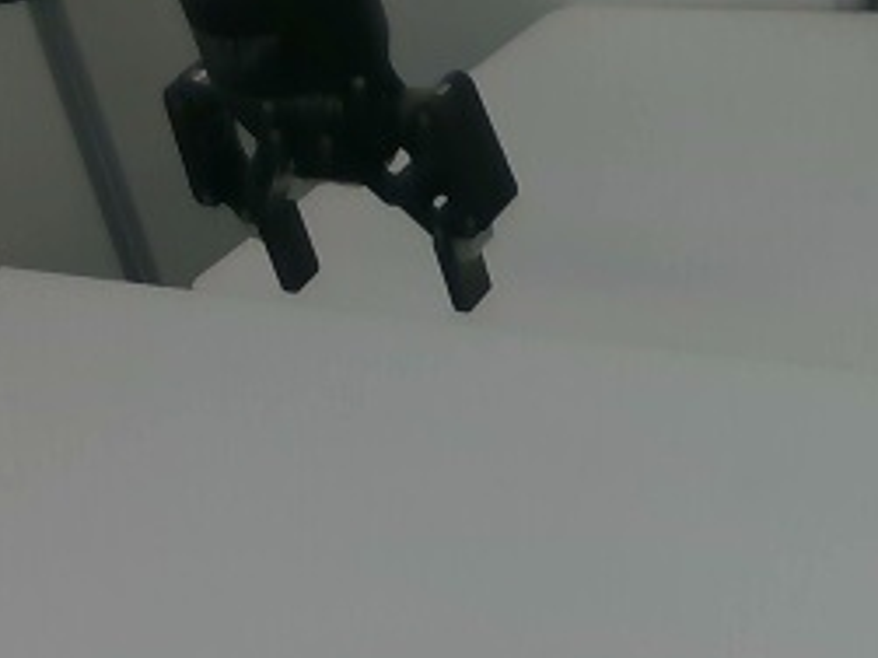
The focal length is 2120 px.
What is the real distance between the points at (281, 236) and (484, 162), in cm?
11.8
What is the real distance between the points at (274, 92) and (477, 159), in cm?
8.3
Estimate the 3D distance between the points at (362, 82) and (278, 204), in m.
0.106
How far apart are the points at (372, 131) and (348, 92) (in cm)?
1.8
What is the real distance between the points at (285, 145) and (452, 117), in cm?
7.8
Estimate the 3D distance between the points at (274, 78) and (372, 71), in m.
0.039
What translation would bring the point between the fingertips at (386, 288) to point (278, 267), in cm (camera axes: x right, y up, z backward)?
-4.8, 1.0, -0.5
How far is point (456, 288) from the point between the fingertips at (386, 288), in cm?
5.1
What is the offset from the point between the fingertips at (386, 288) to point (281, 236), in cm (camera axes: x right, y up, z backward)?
-4.6, 2.3, -0.1
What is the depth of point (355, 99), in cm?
84.3
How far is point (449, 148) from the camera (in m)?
0.835
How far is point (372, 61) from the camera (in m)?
0.836
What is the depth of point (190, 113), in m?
0.889
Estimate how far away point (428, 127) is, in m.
0.833
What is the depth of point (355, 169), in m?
0.859
